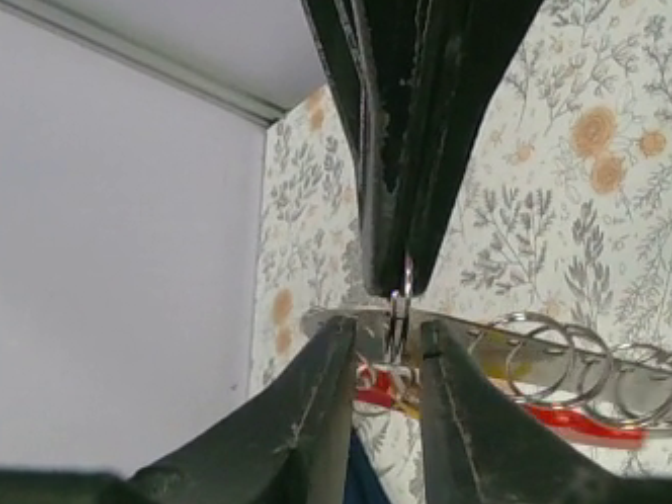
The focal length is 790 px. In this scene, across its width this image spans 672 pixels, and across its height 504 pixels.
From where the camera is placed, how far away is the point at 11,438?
72.0 cm

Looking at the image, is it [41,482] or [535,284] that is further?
[535,284]

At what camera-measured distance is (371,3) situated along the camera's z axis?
119mm

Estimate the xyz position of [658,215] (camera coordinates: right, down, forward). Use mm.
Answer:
(213, -24, 504)

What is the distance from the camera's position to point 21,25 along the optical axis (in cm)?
86.9

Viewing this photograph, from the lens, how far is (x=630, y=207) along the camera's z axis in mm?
524

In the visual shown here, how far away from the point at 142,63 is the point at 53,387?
39.7 cm

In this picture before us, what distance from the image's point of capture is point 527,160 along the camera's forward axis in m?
0.618

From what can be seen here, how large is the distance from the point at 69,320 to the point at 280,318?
21.0 cm

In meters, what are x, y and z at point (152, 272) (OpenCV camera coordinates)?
(-0.196, 0.021, 0.867)

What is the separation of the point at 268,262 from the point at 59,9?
36.1 cm

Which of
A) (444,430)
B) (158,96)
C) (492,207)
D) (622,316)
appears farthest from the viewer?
(158,96)

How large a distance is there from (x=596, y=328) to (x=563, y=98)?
19.3 centimetres

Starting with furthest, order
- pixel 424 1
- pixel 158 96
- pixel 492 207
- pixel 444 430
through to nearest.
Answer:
1. pixel 158 96
2. pixel 492 207
3. pixel 424 1
4. pixel 444 430

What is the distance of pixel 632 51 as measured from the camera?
0.561 meters

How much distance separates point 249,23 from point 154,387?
417 millimetres

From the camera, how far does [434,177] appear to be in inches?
5.44

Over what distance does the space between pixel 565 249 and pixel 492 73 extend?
45.6 cm

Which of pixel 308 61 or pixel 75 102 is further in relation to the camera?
pixel 308 61

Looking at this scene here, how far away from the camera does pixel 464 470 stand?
0.079 metres

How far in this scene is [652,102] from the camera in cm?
53.4

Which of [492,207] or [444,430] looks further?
[492,207]

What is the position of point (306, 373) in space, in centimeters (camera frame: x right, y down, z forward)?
(-0.4, 1.7, 11.3)
